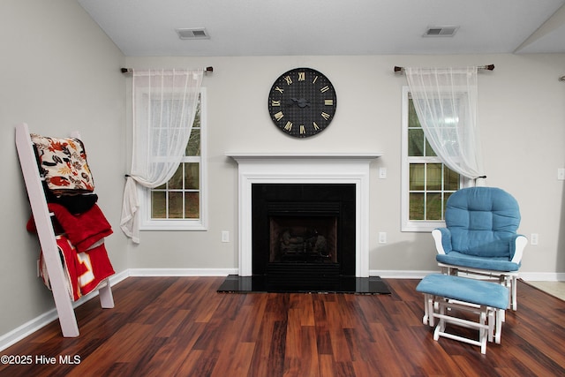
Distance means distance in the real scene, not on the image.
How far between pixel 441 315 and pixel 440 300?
15 cm

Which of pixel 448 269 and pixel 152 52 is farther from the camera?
pixel 152 52

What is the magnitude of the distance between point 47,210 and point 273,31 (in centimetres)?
252

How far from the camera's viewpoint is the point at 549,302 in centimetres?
294

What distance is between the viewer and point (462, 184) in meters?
3.70

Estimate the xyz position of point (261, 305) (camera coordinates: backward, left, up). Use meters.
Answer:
(-2.83, 0.18, -1.01)

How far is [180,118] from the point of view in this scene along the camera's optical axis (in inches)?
142

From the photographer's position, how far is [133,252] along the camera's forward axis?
372 centimetres

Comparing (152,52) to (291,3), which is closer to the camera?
(291,3)

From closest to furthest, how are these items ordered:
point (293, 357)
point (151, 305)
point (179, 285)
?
point (293, 357)
point (151, 305)
point (179, 285)

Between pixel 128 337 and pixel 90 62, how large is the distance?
8.14 feet

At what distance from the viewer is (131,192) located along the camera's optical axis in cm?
359

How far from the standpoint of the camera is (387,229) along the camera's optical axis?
367 centimetres

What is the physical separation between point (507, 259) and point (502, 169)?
1240mm

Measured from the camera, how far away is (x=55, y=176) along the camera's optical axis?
234 cm

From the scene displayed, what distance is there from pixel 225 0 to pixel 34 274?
2686mm

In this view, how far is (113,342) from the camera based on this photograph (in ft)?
7.20

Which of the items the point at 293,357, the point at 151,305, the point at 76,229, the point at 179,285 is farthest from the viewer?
the point at 179,285

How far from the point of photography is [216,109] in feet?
12.1

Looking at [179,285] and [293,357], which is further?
[179,285]

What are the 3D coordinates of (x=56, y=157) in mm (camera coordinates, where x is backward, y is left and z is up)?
(-2385, 1637, 224)

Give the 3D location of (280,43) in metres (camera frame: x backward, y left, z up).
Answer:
(-3.47, 0.02, 1.53)

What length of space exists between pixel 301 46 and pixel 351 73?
633 millimetres
